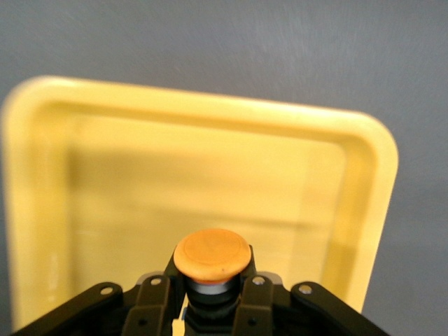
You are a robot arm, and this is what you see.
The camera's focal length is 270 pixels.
Which side of the image should the yellow tray at (117, 169) move toward to become horizontally centred?
right
Can you tell me if the yellow-orange cap at (212, 255) is narrow enough for a gripper that opens to 2 centimetres?
no
Compared with the yellow-orange cap at (212, 255), is the yellow tray at (117, 169) further right or left in the photo?
left
Looking from the yellow tray at (117, 169) in the image, is the yellow-orange cap at (212, 255) up or down?
down
With the camera as the reference point, is the yellow tray at (117, 169) closer or farther than the yellow-orange cap at (212, 255)?
farther
